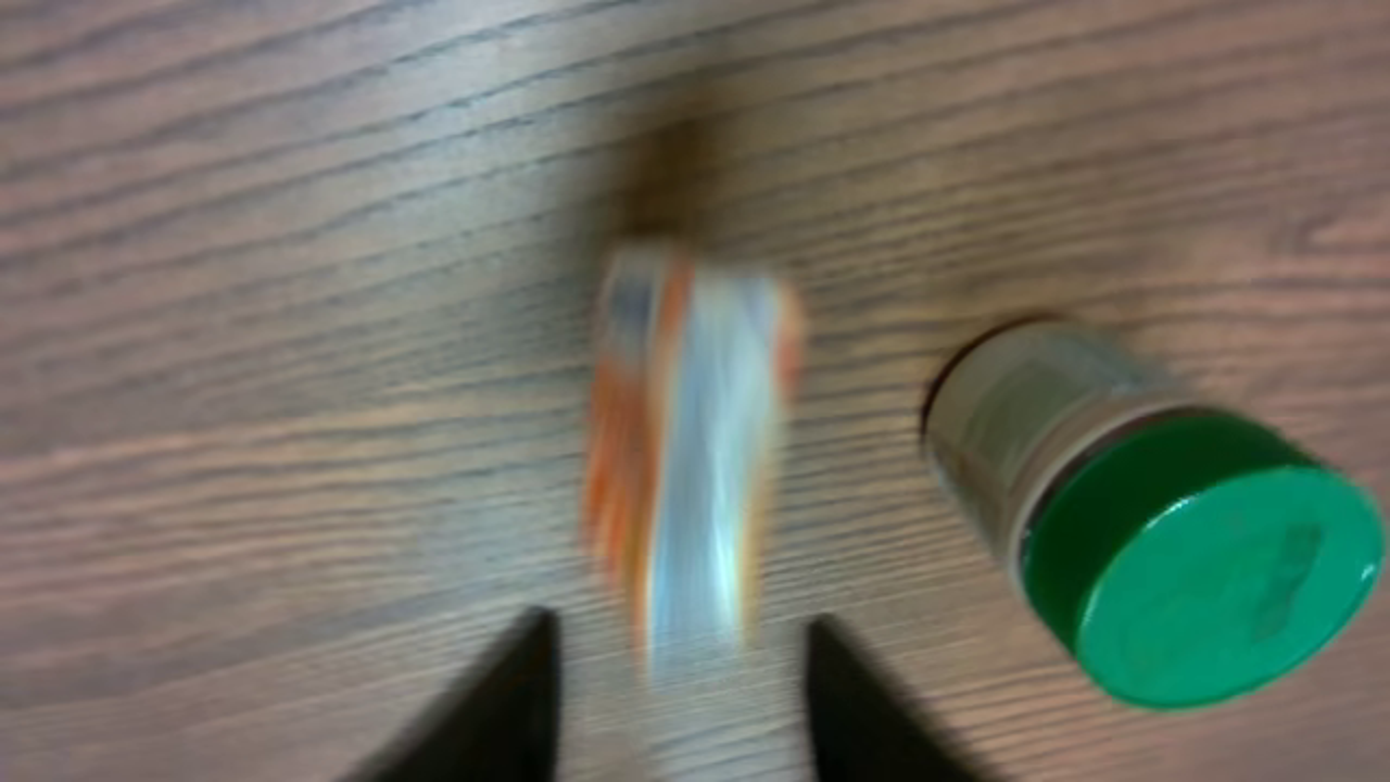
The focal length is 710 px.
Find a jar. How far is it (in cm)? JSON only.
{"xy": [1184, 541], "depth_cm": 14.3}
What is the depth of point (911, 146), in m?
0.18
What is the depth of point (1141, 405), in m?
0.16
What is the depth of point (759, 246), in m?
0.19
